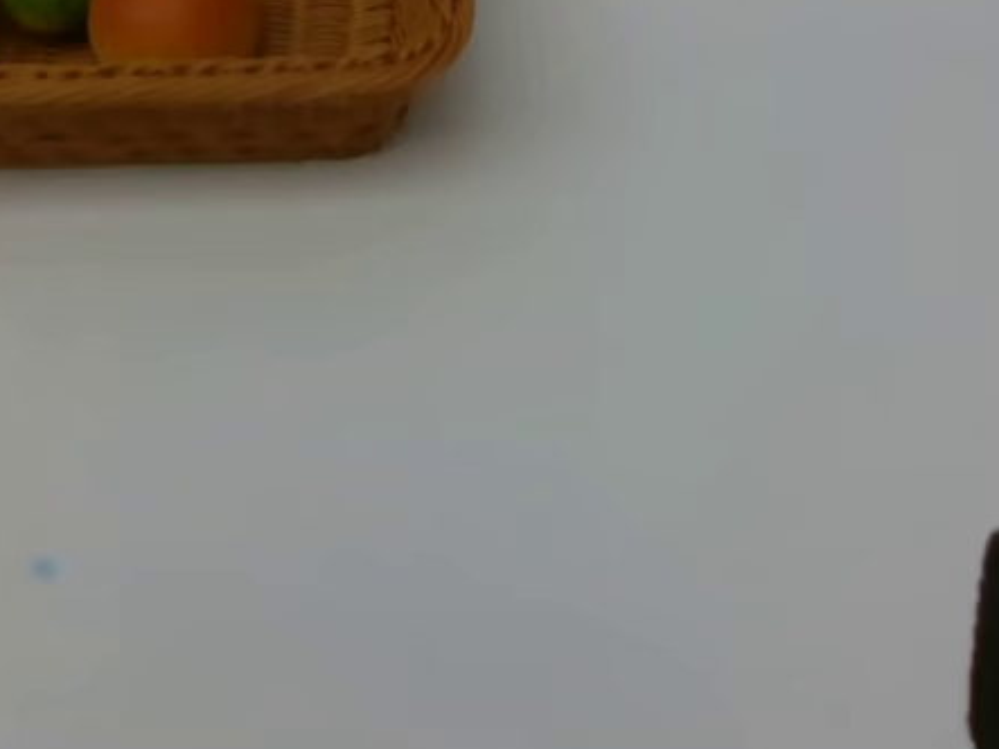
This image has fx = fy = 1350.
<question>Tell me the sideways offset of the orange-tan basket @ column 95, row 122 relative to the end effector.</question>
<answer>left 11.9 centimetres</answer>
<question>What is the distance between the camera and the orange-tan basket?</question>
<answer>approx. 50.5 centimetres</answer>
